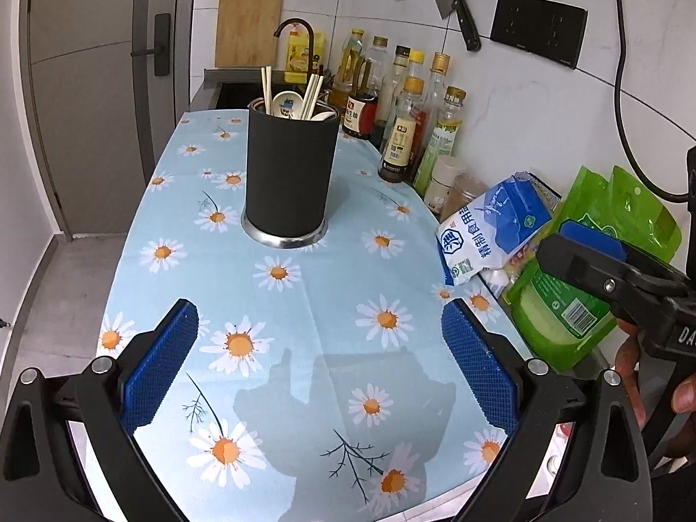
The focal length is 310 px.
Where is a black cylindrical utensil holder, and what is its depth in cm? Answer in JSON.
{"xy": [290, 174], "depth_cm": 33.4}
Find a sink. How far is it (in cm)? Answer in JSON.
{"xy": [232, 86], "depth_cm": 110.8}
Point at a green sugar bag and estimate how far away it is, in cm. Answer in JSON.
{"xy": [552, 325], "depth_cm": 26.4}
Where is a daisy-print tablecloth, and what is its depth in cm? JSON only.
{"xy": [272, 308], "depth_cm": 30.7}
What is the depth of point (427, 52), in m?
0.561
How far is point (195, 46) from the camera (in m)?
1.044
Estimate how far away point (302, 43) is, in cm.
109.3
